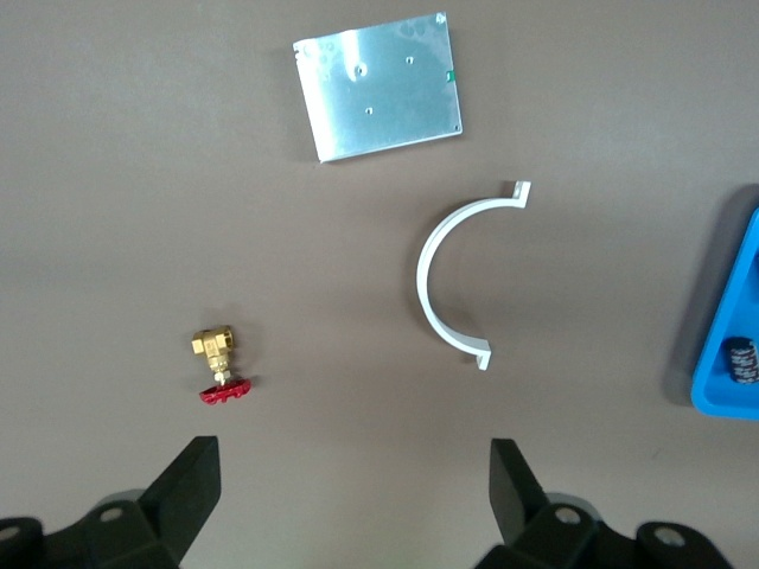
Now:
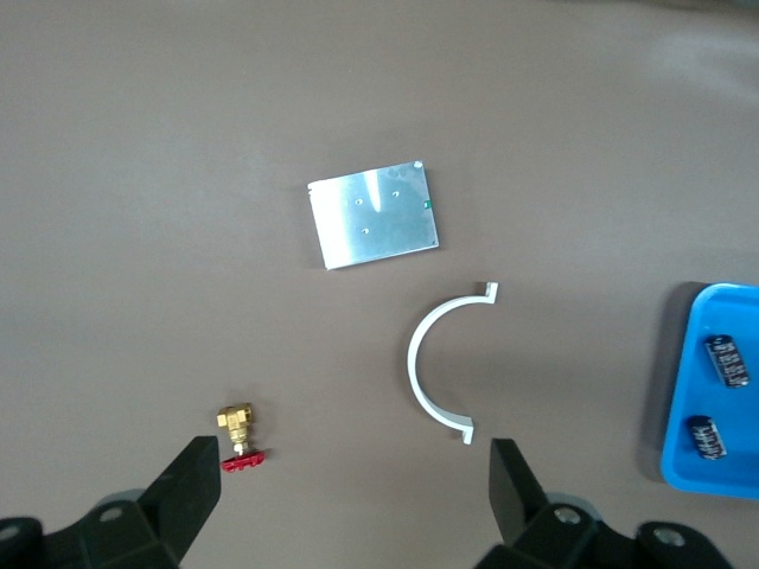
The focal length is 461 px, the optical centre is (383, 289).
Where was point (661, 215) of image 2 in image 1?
[735, 97]
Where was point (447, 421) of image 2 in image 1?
[461, 344]
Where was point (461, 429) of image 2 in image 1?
[476, 354]
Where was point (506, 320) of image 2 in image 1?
[536, 228]
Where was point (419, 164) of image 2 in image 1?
[442, 17]
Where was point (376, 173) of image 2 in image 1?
[384, 30]
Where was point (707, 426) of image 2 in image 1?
[748, 349]
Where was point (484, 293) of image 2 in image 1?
[512, 195]
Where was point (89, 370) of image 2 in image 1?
[28, 288]
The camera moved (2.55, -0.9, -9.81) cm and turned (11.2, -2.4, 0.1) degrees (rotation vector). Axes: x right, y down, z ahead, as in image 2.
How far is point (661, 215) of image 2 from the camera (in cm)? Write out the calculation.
In image 1: (735, 97)
Lens distortion: small
With the camera's turn undone = (735, 97) rotated by (-11.2, 2.4, -0.1) degrees = (744, 191)
Disparity in x = 744 - 661 = 83 px
Pixels from centre = 744 - 383 = 361 px
Depth = (focal length * move right - pixels from centre * move ahead) / disparity = (461 * 2.55 - 361 * (-9.81)) / 83 = (1175.55 - (-3541.41)) / 83 = 4716.96 / 83 = 56.8 cm
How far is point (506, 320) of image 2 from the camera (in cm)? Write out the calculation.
In image 1: (536, 228)
Lens distortion: small
With the camera's turn undone = (536, 228) rotated by (-11.2, 2.4, -0.1) degrees = (557, 318)
Disparity in x = 557 - 506 = 51 px
Pixels from centre = 557 - 383 = 174 px
Depth = (focal length * move right - pixels from centre * move ahead) / disparity = (461 * 2.55 - 174 * (-9.81)) / 51 = (1175.55 - (-1706.94)) / 51 = 2882.49 / 51 = 56.5 cm
